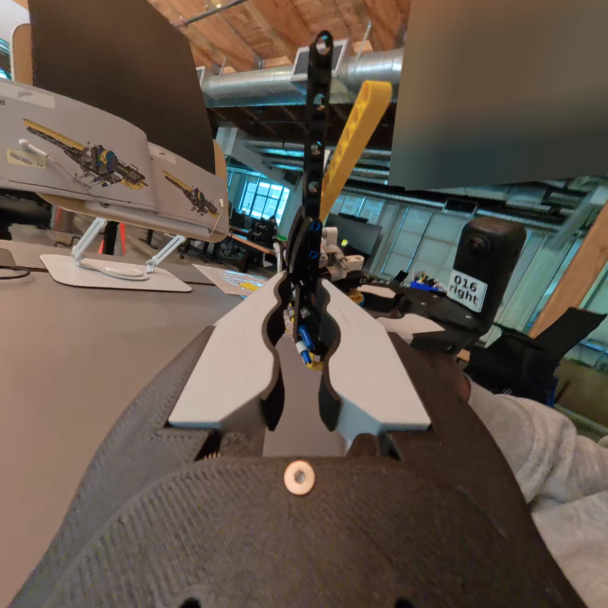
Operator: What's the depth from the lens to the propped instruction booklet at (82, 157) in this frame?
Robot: 344 mm
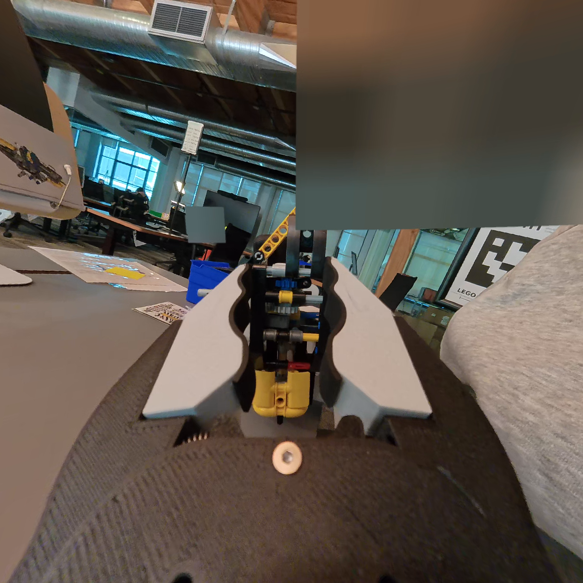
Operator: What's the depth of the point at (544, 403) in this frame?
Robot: 140 mm
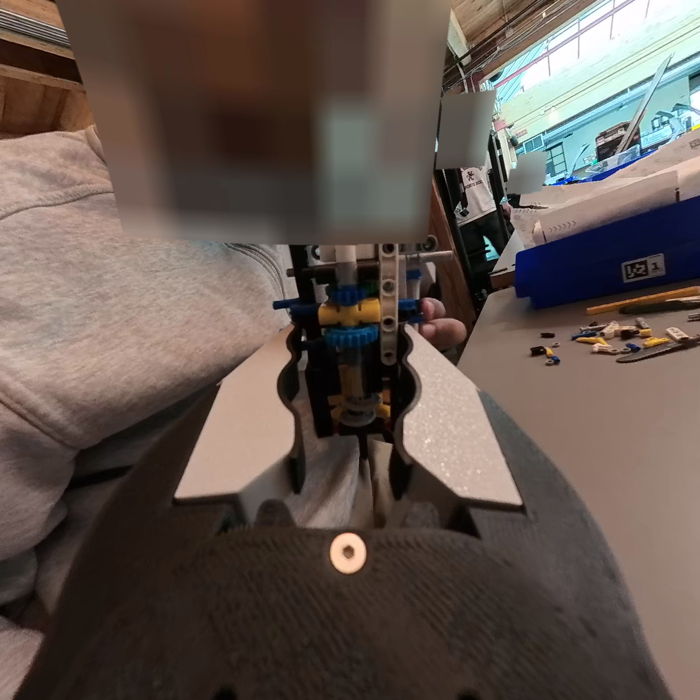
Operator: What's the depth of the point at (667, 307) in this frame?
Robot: 333 mm
